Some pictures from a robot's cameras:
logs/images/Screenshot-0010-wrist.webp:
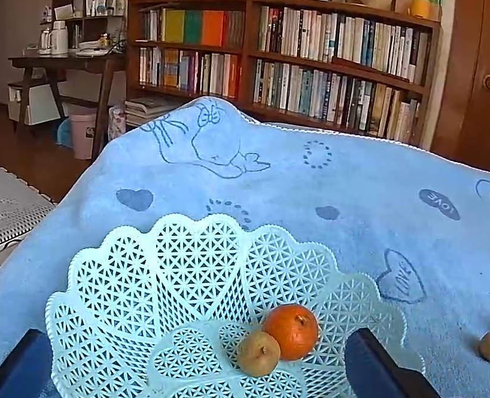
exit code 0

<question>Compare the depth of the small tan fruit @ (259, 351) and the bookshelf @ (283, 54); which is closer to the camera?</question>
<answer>small tan fruit</answer>
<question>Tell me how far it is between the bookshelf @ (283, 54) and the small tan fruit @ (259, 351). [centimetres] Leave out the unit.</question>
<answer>154.9</answer>
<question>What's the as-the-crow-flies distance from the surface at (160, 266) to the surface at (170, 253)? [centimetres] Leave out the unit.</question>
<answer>1.3</answer>
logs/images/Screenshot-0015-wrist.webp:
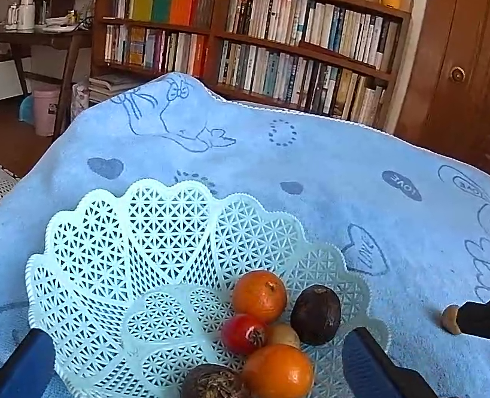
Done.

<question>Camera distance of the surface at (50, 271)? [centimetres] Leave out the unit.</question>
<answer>17.9</answer>
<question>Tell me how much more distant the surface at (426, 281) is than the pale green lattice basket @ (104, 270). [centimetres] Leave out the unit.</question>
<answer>11.8</answer>
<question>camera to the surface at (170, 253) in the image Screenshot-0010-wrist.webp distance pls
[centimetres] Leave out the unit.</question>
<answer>26.1</answer>
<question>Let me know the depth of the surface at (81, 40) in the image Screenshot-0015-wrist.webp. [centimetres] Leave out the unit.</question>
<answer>186.8</answer>
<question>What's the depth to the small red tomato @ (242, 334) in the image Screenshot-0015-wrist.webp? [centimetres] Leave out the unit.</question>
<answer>21.0</answer>
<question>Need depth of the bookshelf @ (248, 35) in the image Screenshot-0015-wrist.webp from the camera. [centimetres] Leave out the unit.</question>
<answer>156.2</answer>
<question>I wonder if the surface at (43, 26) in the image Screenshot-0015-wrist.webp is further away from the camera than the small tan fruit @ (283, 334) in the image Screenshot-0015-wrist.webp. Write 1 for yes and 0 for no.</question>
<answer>1</answer>
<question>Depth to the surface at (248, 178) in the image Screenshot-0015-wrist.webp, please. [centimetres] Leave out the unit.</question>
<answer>43.8</answer>
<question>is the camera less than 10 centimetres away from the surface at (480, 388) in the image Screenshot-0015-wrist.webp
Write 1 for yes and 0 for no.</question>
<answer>0</answer>
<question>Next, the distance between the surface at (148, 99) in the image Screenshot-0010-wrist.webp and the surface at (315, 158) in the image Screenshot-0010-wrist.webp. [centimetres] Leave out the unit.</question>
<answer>169.8</answer>
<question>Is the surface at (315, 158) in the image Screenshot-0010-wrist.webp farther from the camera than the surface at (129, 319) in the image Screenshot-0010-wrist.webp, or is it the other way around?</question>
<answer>surface at (315, 158) in the image Screenshot-0010-wrist.webp</answer>
